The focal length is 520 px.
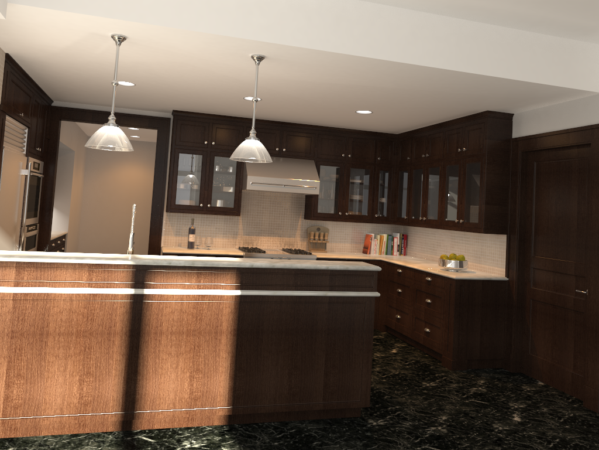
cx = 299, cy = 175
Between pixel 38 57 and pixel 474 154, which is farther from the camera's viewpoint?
pixel 474 154

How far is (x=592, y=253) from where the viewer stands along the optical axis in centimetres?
428

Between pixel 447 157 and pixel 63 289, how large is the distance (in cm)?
431

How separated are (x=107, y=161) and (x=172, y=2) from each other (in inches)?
275

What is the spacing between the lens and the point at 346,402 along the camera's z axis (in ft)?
11.9

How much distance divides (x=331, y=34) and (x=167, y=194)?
352 cm

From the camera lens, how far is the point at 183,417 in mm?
3401

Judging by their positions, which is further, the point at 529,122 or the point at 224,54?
the point at 529,122

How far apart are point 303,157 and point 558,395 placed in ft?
12.6

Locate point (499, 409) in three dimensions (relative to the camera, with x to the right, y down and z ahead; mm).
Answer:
(1573, 1832, 4054)

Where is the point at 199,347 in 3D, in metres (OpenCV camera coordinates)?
(-0.66, 1.12, 3.38)

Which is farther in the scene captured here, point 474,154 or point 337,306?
point 474,154

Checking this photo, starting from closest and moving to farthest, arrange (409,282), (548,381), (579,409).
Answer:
(579,409) < (548,381) < (409,282)

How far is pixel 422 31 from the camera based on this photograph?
3.86m

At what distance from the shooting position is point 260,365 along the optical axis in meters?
3.49

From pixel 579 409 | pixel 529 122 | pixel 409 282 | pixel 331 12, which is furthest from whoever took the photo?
pixel 409 282

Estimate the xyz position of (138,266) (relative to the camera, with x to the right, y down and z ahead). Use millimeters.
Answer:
(-1026, 573, 3286)

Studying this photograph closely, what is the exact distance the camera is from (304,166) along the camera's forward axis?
6.67 metres

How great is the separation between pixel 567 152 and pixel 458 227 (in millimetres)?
1387

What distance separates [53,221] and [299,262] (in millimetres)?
5717

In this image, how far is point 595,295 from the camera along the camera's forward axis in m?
4.23

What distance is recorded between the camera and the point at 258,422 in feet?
11.6

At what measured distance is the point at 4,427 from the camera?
3.11 metres
